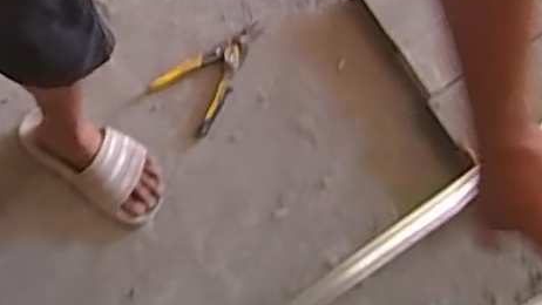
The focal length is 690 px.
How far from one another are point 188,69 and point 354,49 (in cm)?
30.1

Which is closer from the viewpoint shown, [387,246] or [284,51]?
[387,246]

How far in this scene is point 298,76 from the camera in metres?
1.24

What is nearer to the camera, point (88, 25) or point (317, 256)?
point (88, 25)

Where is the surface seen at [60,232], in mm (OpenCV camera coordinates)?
(-357, 136, 1159)

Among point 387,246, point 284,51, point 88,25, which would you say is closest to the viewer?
point 88,25

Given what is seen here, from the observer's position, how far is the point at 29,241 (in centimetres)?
115.3

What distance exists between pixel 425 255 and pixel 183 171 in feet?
1.40

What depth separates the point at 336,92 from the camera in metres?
1.24

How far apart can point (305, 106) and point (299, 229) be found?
8.61 inches

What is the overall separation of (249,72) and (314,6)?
17.9 cm

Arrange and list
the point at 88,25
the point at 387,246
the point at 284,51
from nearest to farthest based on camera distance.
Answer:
1. the point at 88,25
2. the point at 387,246
3. the point at 284,51

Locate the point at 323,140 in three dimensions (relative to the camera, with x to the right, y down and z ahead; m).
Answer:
(0.091, -0.022, 1.220)

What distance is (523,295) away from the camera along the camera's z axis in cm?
115.9

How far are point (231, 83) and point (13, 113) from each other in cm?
39.2

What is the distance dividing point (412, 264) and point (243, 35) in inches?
19.13

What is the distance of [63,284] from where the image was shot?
113.8cm

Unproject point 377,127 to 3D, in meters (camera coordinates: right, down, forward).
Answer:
(0.184, -0.045, 1.214)

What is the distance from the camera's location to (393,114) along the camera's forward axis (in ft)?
3.96

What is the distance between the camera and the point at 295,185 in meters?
1.20

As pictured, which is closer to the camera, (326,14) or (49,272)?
(49,272)

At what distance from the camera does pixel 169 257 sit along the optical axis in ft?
3.75

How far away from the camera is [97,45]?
75.1cm
